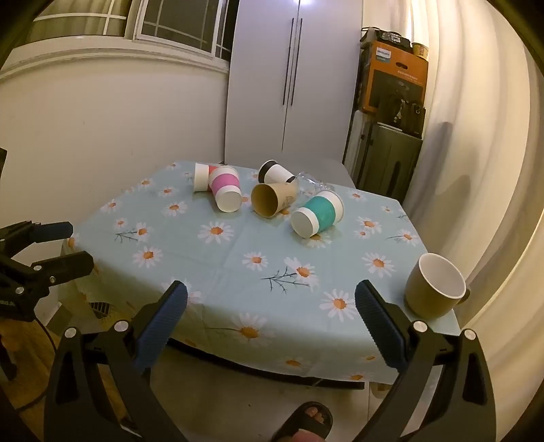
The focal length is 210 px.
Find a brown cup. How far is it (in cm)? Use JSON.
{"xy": [269, 198], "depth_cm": 42.9}
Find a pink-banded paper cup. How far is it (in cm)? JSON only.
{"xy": [223, 181], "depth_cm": 42.2}
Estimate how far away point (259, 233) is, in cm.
38.6
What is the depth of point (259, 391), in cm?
45.7
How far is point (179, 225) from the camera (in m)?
0.379
